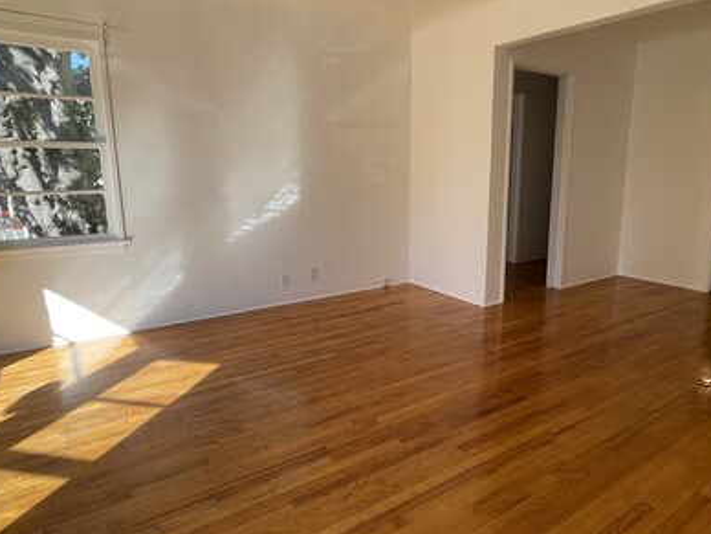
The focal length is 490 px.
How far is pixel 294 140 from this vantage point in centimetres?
437

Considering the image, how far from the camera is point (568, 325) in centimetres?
390

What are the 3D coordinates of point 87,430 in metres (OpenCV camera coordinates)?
(-1.34, 0.83, 2.58)

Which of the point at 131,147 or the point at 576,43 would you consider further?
the point at 576,43

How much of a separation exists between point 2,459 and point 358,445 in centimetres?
162

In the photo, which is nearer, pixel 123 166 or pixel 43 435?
pixel 43 435

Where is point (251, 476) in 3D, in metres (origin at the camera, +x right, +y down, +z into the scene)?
(-0.44, 0.91, 2.15)

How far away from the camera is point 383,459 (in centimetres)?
221

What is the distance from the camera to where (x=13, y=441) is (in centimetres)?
250

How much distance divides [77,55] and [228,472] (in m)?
3.12

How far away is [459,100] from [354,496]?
3.58 m

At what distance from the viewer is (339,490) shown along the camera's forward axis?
202cm

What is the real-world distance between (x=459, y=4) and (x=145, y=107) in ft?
8.56

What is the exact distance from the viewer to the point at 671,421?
2399 mm

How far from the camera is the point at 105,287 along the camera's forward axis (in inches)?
151

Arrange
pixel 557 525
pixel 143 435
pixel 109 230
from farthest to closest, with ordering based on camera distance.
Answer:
1. pixel 109 230
2. pixel 143 435
3. pixel 557 525

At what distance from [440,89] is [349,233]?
1647mm

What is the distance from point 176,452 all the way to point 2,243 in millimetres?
2286

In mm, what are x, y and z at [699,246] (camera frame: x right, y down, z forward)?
(3592, -209, 4773)

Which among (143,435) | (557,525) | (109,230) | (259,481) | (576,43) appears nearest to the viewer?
(557,525)

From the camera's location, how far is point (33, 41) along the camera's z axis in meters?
3.44

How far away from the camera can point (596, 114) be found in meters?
4.93
